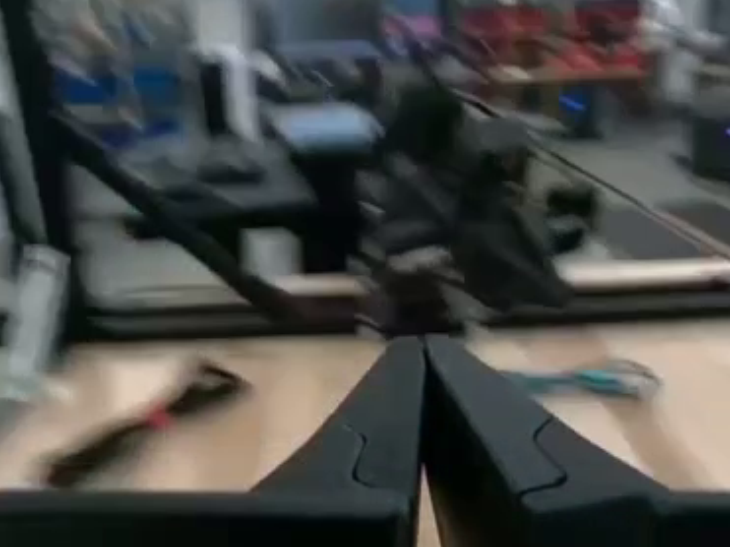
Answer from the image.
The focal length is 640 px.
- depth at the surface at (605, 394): 55.5cm
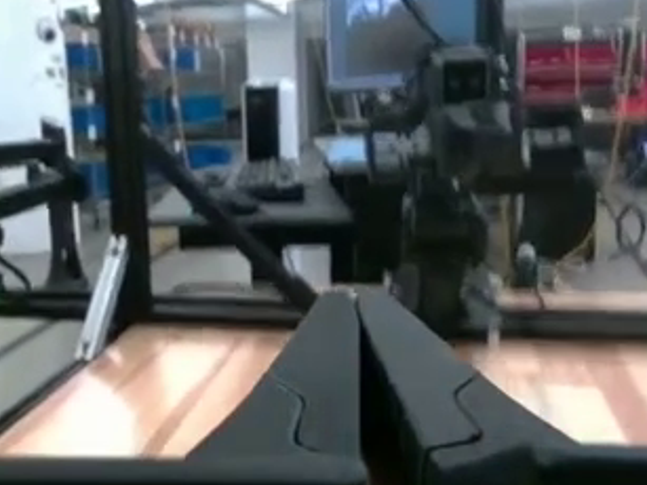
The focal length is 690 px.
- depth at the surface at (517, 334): 75.8cm
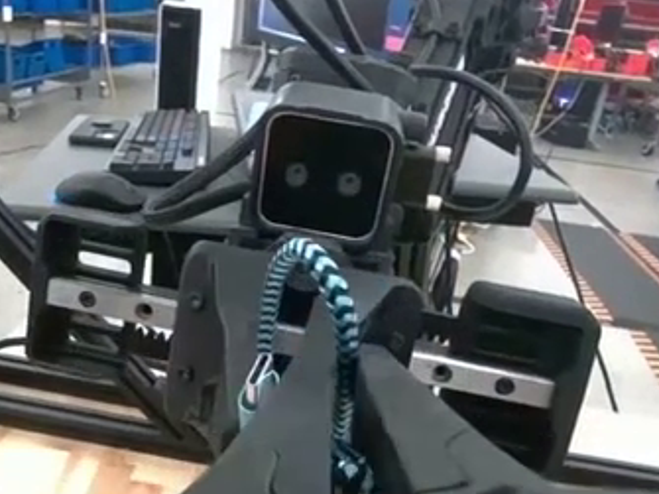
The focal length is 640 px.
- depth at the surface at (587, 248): 376.3cm
